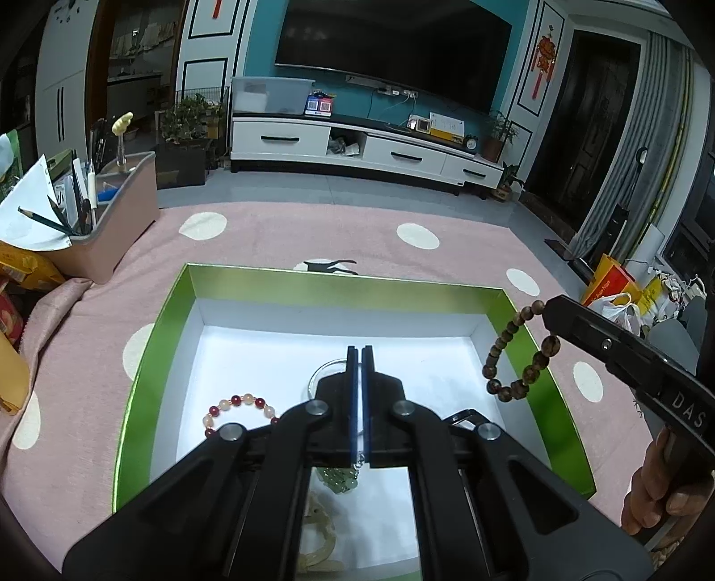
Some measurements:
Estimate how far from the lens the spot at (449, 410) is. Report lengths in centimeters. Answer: 20.8
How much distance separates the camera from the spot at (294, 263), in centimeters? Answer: 31.5
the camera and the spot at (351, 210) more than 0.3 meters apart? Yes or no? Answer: yes
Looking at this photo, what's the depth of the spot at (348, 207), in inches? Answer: 17.1
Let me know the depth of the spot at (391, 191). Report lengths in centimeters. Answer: 172.9
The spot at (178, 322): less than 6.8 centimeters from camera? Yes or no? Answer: no
